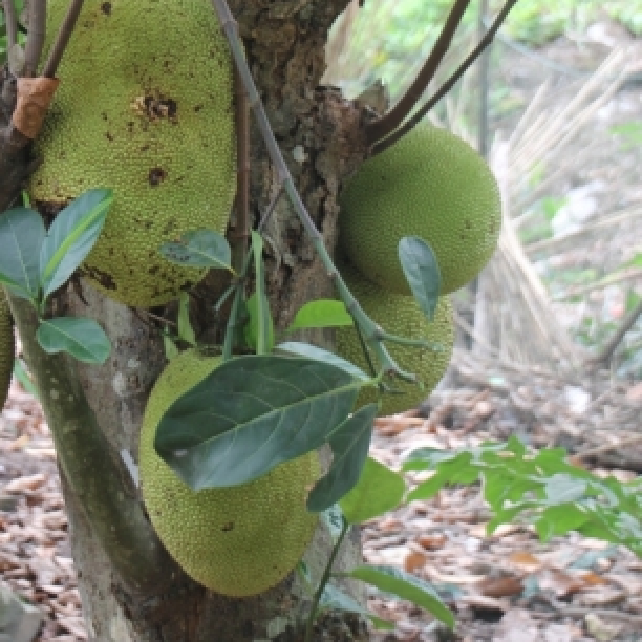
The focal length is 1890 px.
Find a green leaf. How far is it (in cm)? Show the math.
Position in the image: (252, 418)
Edges: (160, 454), (357, 380)
Size in pixels = √((357 − 160)² + (454 − 380)²) = 210 px
Physical size ≈ 19.9 cm
Distance from the camera = focal length × physical size / size in pixels = 1890 × 19.9 / 210 = 179.1 cm
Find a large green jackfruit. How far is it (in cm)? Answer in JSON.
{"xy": [139, 124], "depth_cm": 207.9}
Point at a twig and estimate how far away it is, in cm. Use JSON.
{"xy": [263, 118], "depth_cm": 197.4}
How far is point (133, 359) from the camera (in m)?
2.34
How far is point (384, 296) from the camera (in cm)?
260.3
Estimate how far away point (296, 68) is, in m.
2.42
